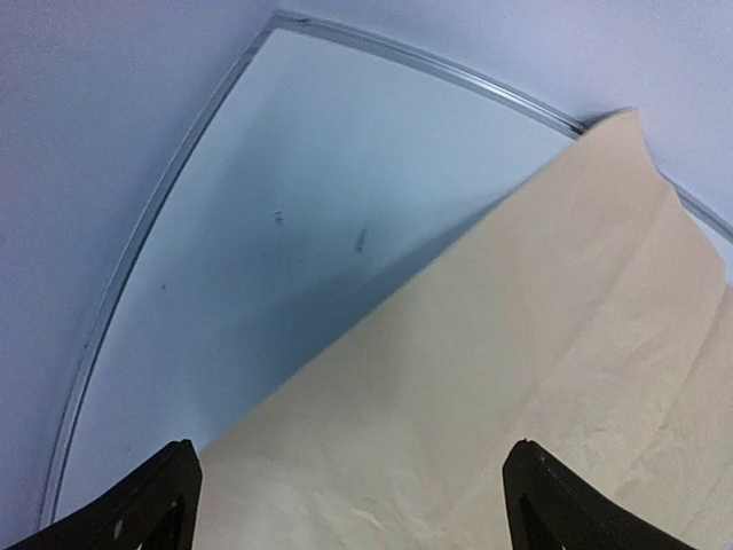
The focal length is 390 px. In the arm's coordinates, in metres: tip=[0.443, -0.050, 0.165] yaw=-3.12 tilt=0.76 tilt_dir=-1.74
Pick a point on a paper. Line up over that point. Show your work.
Paper: pixel (568, 327)
Where the gripper would land: (317, 416)
Gap right in the image: about 0.203 m
Gap up in the image: about 0.059 m
Image right, in the arm's axes = (cos(yaw), sin(yaw)) = (cos(-3.12), sin(-3.12)) = (-1.000, -0.022)
Image up, in the arm's axes = (-sin(yaw), cos(yaw)) = (0.022, -1.000)
Move = gap right * image right + gap up * image up = 0.203 * (-1.000, -0.022) + 0.059 * (0.022, -1.000) = (-0.202, -0.063) m
New position = tip + move = (0.443, -0.050) + (-0.202, -0.063) = (0.241, -0.113) m
Distance to move = sqrt((-0.202)^2 + (-0.063)^2) = 0.212 m
Lined up before the move (within 0.02 m)? 0.212 >= 0.02, so no
